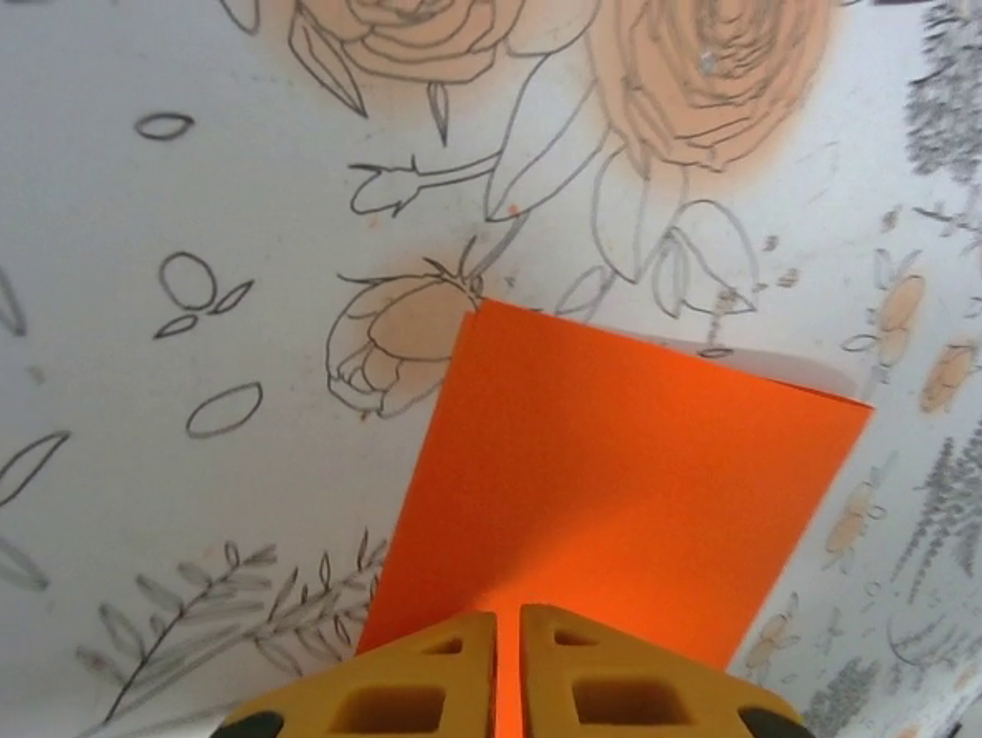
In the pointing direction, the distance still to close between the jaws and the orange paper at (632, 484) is 1.9 cm.
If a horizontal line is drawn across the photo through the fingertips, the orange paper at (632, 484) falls above it.
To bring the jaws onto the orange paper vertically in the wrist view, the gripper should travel 1.4 cm up.
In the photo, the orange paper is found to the right of the gripper.
